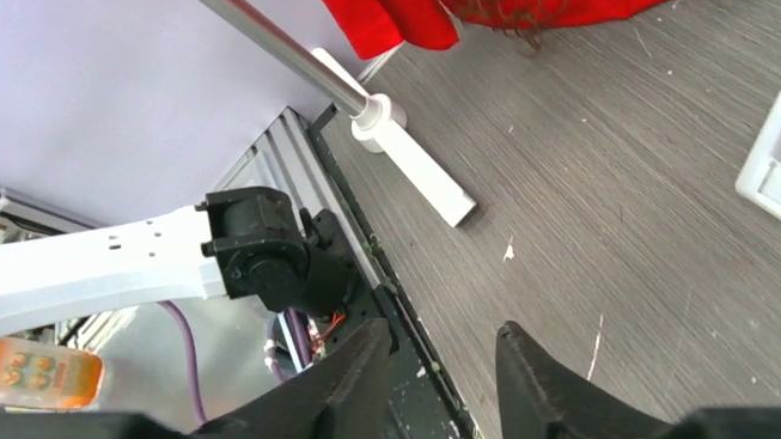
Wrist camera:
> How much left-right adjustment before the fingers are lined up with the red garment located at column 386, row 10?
4.0 centimeters left.
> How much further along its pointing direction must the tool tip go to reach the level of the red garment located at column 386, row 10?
Something like 29.4 centimeters.
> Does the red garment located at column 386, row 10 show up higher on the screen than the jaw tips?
Yes.
